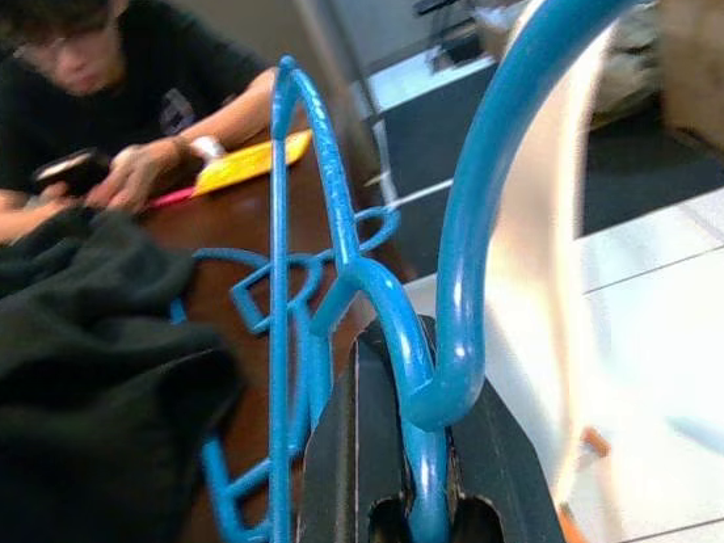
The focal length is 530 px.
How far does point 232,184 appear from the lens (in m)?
0.656

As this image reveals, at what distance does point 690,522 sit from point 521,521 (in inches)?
38.39

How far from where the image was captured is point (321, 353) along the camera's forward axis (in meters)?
0.142

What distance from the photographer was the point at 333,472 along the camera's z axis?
6.8cm

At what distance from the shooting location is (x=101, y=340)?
31.4 cm

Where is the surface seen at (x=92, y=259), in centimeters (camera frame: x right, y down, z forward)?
(-21.1, -1.0, 41.8)

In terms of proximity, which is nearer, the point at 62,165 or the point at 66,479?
the point at 66,479

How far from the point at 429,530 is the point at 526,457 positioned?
1.6 centimetres

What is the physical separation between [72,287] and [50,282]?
0.053 metres

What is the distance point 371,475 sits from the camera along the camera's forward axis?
0.219 ft

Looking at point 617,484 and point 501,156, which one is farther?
point 617,484

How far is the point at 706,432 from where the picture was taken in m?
0.929

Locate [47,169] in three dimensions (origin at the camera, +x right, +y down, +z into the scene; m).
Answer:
(-0.393, -0.127, 0.665)

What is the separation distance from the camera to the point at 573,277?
0.375 meters

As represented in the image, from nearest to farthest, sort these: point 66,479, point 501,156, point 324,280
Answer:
point 501,156, point 66,479, point 324,280

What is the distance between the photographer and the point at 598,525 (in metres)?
0.878

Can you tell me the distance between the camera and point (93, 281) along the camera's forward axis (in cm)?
36.4

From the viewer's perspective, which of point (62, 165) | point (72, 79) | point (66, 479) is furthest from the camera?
point (72, 79)

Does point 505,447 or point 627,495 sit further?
point 627,495

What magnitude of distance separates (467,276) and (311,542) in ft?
0.117

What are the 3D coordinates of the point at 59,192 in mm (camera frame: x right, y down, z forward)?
(-384, -100, 676)

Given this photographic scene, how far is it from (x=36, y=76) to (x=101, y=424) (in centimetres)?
83.9

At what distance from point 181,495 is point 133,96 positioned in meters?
0.830
